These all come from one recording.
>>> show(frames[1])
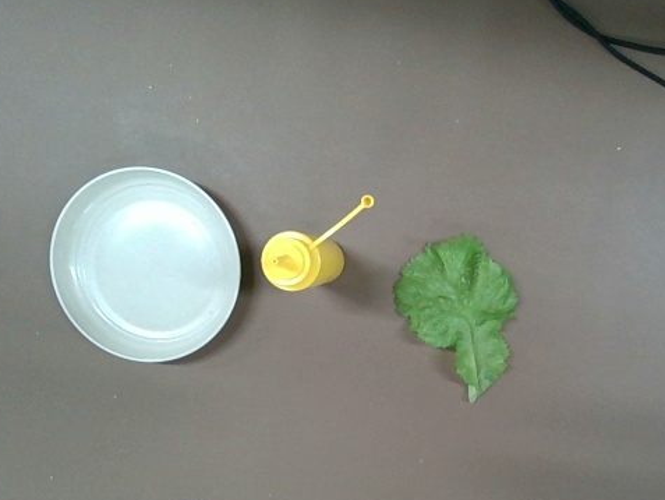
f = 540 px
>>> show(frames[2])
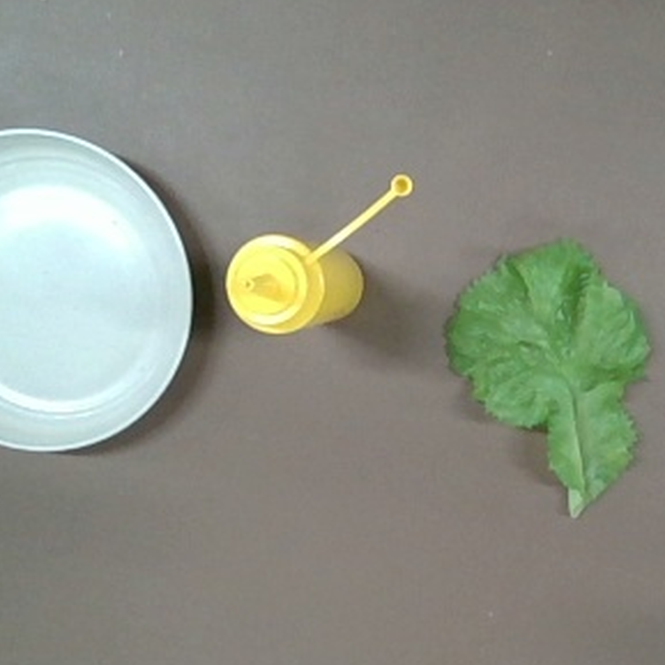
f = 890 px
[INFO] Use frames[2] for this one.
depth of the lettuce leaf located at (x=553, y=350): 55 centimeters
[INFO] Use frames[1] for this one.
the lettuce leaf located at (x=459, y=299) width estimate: 14 centimeters
